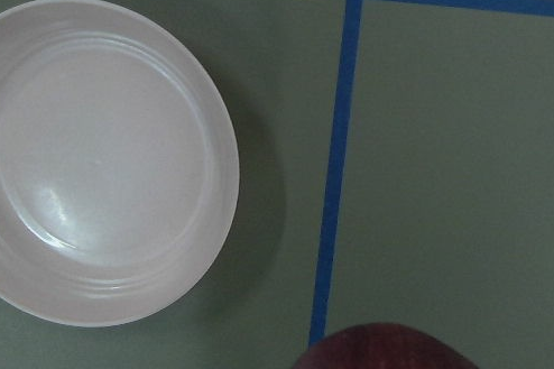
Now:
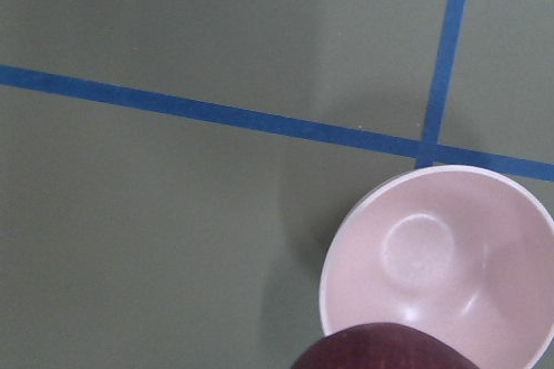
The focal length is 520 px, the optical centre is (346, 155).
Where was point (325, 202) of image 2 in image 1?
out of view
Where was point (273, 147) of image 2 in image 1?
out of view
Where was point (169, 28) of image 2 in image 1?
out of view
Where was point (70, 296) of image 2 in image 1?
out of view
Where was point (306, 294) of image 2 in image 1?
out of view
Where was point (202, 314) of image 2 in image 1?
out of view
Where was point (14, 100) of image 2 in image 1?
out of view
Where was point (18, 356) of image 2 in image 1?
out of view
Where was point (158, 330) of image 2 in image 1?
out of view
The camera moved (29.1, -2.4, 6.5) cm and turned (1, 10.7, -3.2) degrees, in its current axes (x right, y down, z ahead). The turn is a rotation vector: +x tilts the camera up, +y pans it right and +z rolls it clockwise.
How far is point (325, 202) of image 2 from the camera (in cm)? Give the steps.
In image 1: out of view, so can't triangulate
Depth by eye ≈ 29.8 cm
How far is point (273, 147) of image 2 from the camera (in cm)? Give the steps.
In image 1: out of view, so can't triangulate
Depth by eye ≈ 29.0 cm
